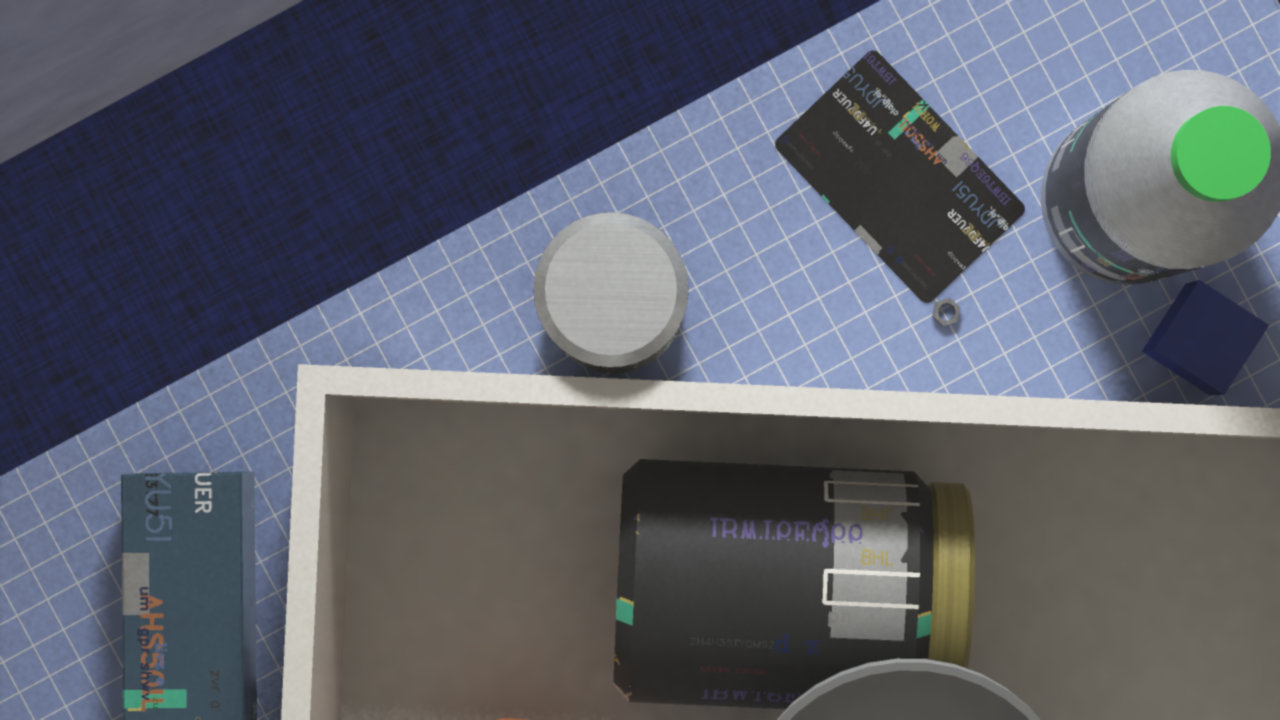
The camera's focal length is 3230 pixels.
Q1. Say how far the cube at <1205, 338> is from the nut at <953, 318>.
A1. 0.10 metres

Q2. Give me the depth of the spot at pixel <1059, 164>.
A2. 1.19 metres

Q3. Straight-line distance, the can at <611, 292> to the card at <899, 176>?
A3. 0.18 metres

Q4. Who's farther from the camera here, the spot at pixel <408, 251> or the nut at <953, 318>?
A4. The spot at pixel <408, 251>

